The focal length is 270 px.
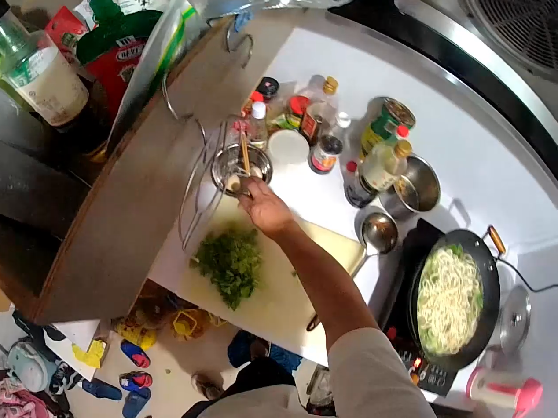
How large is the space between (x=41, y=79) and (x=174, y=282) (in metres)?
0.557

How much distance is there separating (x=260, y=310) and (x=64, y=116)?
566mm

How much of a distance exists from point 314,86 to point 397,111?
22.3 cm

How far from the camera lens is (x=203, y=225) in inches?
26.09

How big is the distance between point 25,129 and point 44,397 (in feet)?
5.664

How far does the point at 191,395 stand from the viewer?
1.101m

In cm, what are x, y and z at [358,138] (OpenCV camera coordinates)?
(24.4, -20.8, 76.8)

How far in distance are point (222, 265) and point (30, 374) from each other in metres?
1.518

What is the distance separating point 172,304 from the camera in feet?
3.738

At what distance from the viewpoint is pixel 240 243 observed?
24.74 inches

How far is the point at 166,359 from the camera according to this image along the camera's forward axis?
1.162 metres

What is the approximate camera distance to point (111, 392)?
41.93 inches

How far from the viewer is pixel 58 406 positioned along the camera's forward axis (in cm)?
85.8

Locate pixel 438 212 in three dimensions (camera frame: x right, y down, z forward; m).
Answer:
(0.505, 0.001, 0.743)

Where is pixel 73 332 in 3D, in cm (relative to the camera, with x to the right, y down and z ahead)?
(-86.8, 54.1, 82.6)

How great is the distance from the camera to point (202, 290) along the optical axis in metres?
0.609

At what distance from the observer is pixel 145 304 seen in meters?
0.990
